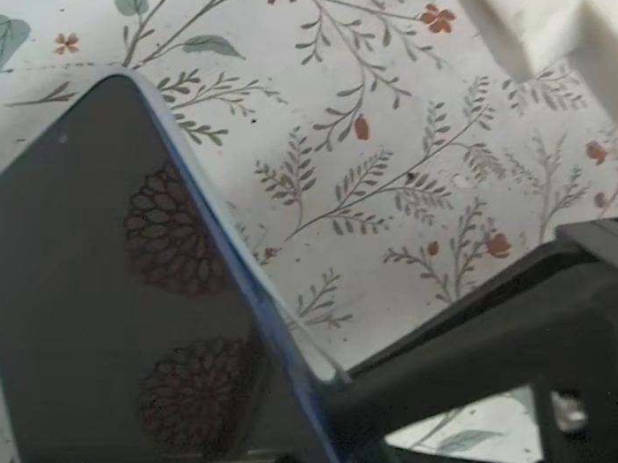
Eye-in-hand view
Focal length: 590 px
**Question:** Which is nearer to the camera, would you say: pixel x=537, y=154 or pixel x=497, y=361?
1: pixel x=497, y=361 2: pixel x=537, y=154
**Answer:** 1

**Question:** Which is nearer to the camera, would you say: pixel x=547, y=330 or pixel x=299, y=2?
1: pixel x=299, y=2 2: pixel x=547, y=330
**Answer:** 2

**Question:** Which is nearer to the camera, would you say: pixel x=490, y=311 or pixel x=556, y=19?
1: pixel x=556, y=19 2: pixel x=490, y=311
**Answer:** 1

